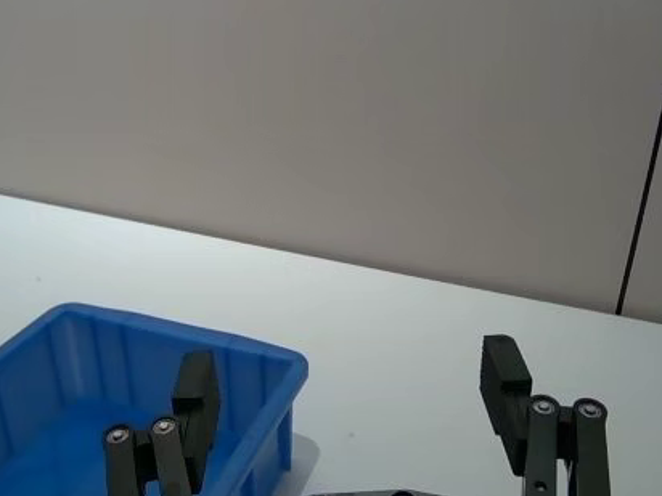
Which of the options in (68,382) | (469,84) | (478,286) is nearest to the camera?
(68,382)

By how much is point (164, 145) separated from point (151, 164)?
0.099ft

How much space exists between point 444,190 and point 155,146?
0.306 m

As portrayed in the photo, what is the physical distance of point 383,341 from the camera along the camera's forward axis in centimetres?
51.5

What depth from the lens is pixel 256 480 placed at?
335 mm

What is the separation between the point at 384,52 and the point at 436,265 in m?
0.206

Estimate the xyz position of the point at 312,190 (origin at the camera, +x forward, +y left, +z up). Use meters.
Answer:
(0.617, 0.018, 0.057)

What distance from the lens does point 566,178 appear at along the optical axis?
0.525 metres

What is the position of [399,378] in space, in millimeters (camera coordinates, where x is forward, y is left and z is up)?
(474, -50, -95)

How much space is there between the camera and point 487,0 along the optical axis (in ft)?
1.596

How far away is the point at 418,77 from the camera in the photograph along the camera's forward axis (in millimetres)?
533

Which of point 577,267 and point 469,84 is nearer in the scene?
point 469,84

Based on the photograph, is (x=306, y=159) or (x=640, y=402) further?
(x=306, y=159)

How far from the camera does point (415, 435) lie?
421mm

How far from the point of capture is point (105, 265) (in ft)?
2.002

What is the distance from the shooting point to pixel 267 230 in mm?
656

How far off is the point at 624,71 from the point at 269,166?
12.84 inches

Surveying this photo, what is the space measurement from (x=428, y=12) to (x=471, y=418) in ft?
1.040

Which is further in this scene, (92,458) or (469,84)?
(469,84)

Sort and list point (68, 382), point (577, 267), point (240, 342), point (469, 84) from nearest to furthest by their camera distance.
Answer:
point (240, 342) < point (68, 382) < point (469, 84) < point (577, 267)

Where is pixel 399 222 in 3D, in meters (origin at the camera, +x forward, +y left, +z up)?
(0.598, -0.064, 0.025)

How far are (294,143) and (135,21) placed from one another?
0.198 meters

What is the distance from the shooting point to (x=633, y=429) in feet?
1.400
